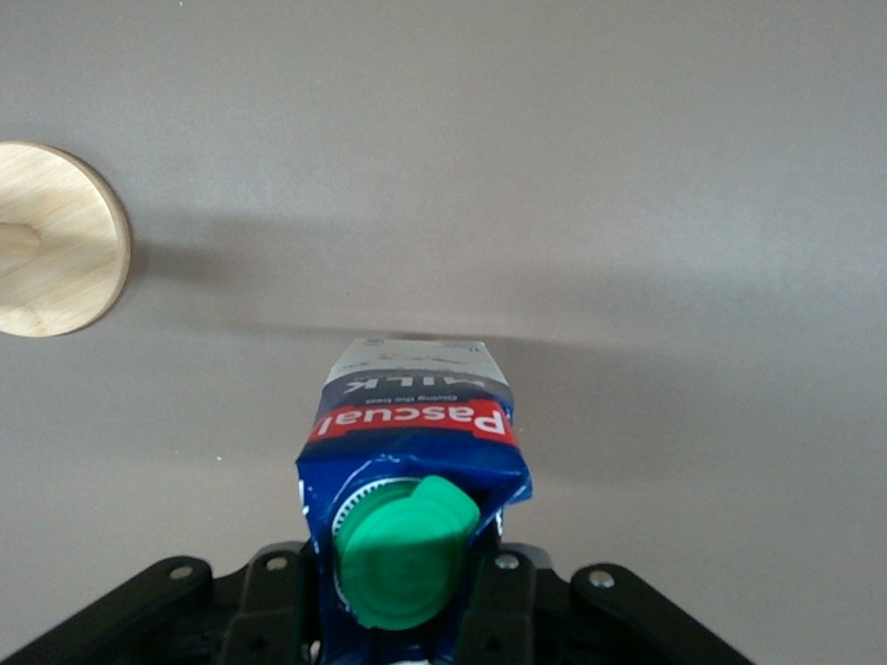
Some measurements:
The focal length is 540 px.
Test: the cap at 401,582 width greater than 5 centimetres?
No

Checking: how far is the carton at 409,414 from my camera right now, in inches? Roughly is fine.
6 inches

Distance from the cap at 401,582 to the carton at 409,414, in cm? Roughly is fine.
5 centimetres

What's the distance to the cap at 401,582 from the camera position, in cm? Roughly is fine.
12 centimetres

